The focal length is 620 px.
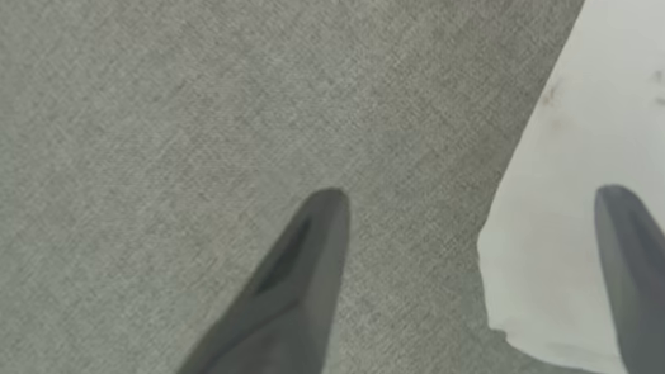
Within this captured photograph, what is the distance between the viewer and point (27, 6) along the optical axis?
22.9 centimetres

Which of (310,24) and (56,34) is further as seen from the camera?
(56,34)

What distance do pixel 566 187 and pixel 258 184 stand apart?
91 millimetres

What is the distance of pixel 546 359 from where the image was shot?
169mm

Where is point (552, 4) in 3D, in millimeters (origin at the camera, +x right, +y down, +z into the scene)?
(59, -50, 159)

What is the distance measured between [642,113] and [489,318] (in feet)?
0.237

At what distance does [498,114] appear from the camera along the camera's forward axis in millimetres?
168

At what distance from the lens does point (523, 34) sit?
0.163 meters

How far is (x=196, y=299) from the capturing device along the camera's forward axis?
0.207m

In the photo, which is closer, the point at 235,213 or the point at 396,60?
the point at 396,60

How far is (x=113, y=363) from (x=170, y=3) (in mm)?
115

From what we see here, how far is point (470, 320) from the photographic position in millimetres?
176

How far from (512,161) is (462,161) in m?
0.014

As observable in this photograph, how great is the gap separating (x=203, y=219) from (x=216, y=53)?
0.051m

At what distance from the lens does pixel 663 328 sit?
0.070 metres

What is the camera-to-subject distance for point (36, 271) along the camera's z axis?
230 mm

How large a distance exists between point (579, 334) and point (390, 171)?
71mm

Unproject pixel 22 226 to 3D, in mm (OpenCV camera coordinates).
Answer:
(-98, 12, 231)

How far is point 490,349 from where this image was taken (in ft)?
0.574

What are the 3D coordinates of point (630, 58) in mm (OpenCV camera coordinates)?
(78, -35, 152)

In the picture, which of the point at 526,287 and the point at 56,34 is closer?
the point at 526,287
